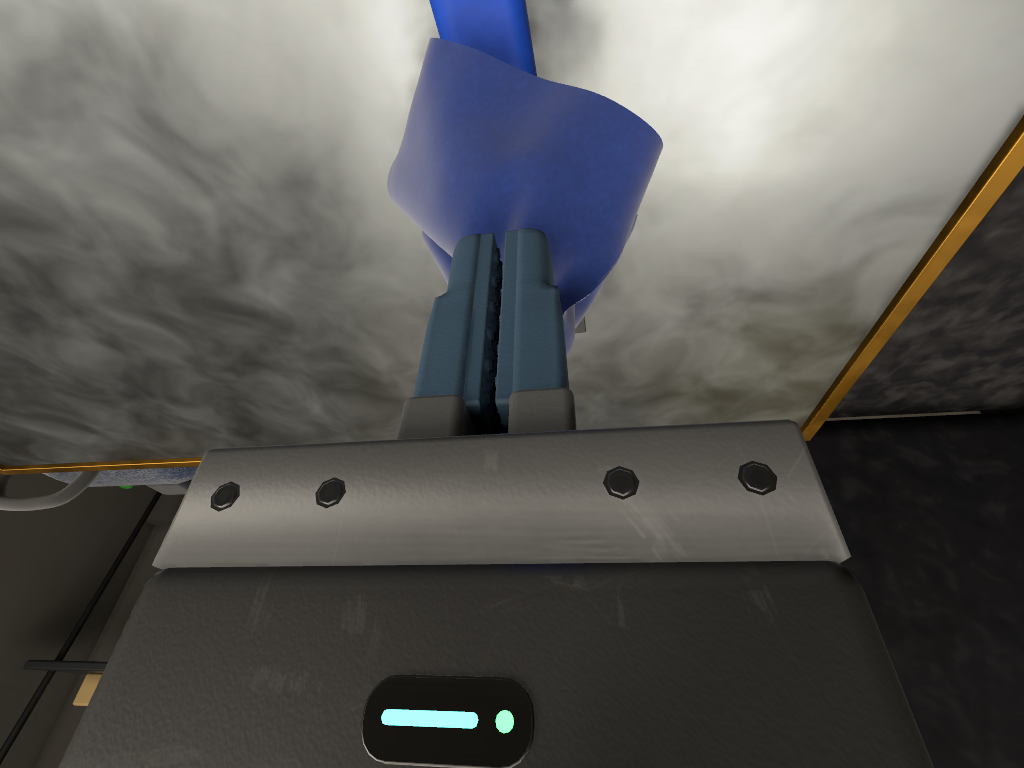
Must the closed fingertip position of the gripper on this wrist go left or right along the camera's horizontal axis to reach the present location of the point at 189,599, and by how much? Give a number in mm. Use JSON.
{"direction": "left", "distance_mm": 44}

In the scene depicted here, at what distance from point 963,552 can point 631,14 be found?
38.67 inches

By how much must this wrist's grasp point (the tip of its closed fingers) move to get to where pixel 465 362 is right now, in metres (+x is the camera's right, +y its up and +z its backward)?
(-0.009, -0.023, 0.040)

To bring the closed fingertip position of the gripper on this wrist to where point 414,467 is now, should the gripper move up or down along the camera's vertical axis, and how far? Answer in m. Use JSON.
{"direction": "down", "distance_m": 0.040}

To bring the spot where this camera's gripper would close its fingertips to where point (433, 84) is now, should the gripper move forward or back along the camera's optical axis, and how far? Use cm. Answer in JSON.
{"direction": "forward", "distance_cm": 1.8}

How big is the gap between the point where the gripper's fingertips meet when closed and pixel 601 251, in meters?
0.035

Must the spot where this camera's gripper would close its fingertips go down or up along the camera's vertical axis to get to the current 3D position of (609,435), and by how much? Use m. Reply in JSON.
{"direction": "down", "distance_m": 0.035}

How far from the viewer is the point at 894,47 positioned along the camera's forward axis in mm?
179

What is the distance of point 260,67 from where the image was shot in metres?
0.191

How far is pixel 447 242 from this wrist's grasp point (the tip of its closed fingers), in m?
0.039

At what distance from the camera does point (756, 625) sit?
0.050m

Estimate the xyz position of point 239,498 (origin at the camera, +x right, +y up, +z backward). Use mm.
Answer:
(-43, -18, -70)

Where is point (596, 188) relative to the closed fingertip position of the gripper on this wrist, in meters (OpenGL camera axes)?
(0.026, 0.031, -0.007)

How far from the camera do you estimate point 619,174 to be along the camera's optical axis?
0.136 m

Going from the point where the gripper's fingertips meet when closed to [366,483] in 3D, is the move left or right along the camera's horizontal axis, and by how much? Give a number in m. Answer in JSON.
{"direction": "left", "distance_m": 0.022}

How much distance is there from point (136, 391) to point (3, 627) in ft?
7.366

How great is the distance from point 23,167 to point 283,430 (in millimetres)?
267

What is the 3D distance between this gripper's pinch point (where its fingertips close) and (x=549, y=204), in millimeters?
28

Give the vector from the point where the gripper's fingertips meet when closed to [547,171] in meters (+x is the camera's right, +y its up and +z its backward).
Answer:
(0.011, 0.035, -0.005)

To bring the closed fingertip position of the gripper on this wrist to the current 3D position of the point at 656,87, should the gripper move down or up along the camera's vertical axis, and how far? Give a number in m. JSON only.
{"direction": "up", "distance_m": 0.099}
